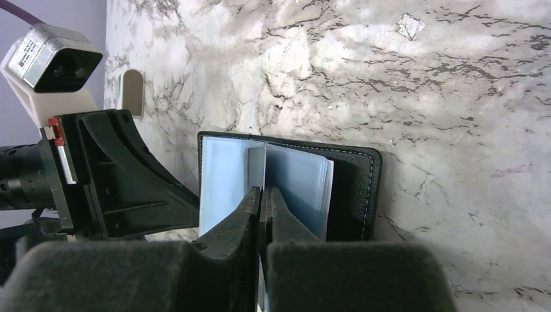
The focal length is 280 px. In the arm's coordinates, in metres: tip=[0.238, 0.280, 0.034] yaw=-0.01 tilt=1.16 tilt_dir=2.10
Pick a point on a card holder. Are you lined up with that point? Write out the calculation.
Card holder: at (358, 160)
Spot straight below the gripper: (295, 189)
Offset right in the picture ≈ 0.045 m
Offset up in the picture ≈ 0.016 m
Picture right, in the arm's axes = (cos(yaw), sin(yaw)) = (cos(-0.01), sin(-0.01)) = (1.000, -0.010)
Picture up, in the arm's axes = (-sin(yaw), cos(yaw)) = (0.010, 1.000)
Move = offset right * picture right + offset up * picture up = 0.045 * (1.000, -0.010) + 0.016 * (0.010, 1.000) = (0.045, 0.016) m
Goal = tip + move = (0.238, 0.280) + (0.045, 0.016) = (0.283, 0.296) m
Distance to move = sqrt(0.045^2 + 0.016^2) = 0.048 m
Lined up (within 0.02 m)? 0.048 >= 0.02, so no
